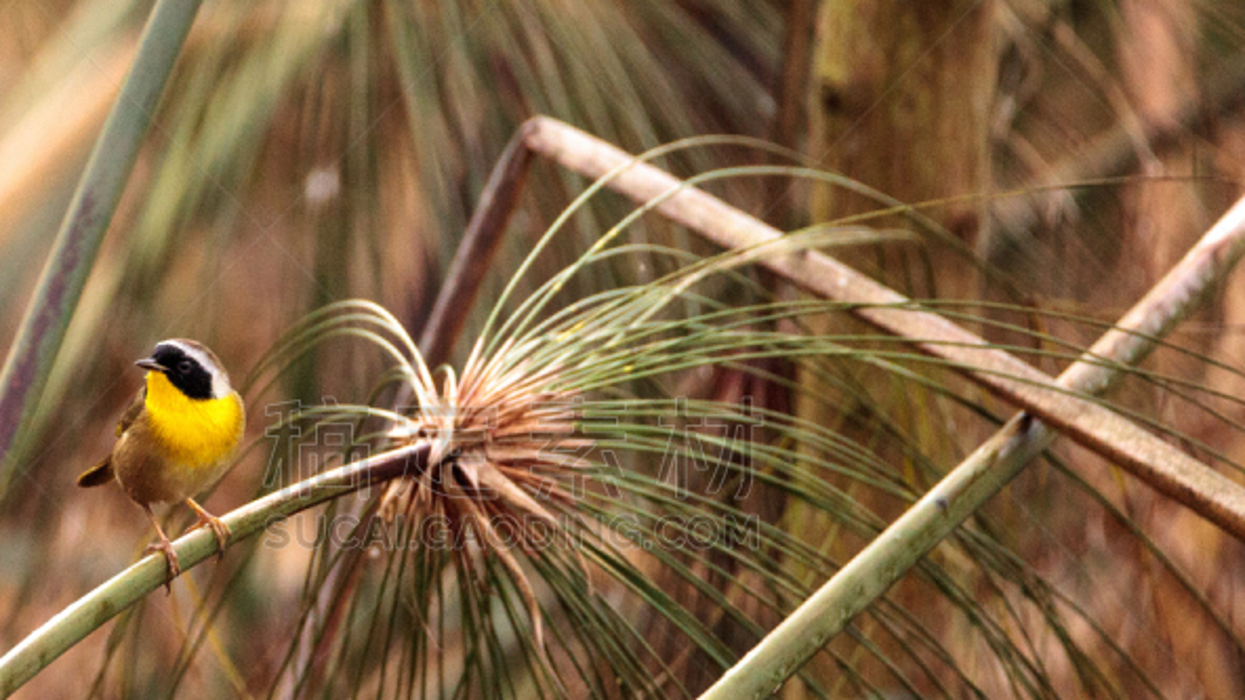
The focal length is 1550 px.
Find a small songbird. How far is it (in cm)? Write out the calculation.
Location: (175, 438)
Endpoints: (169, 589), (194, 341)
Span in the image = √((194 − 169)² + (589 − 341)²) = 249 px
True span ≈ 9.5 cm
Depth = focal length × true span ÷ span in the image = 1550 × 9.5 ÷ 249 = 59.1 cm
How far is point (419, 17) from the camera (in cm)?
72.3
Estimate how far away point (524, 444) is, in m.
0.436
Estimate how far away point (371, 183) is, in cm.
73.0
